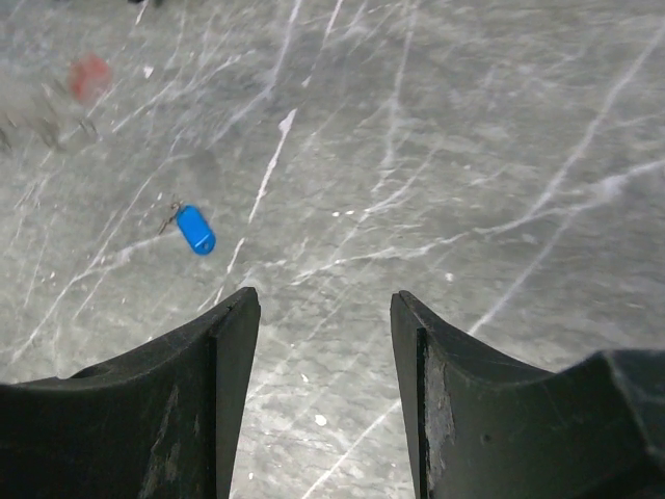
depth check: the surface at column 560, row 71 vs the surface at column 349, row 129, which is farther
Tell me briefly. It would be the surface at column 349, row 129.
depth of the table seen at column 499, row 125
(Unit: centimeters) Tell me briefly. I'd say 27.3 cm.
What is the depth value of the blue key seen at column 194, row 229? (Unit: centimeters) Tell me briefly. Approximately 34.1 cm.
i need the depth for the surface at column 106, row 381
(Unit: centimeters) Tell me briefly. I'd say 6.4 cm.
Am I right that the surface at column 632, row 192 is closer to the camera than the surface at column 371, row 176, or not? Yep.
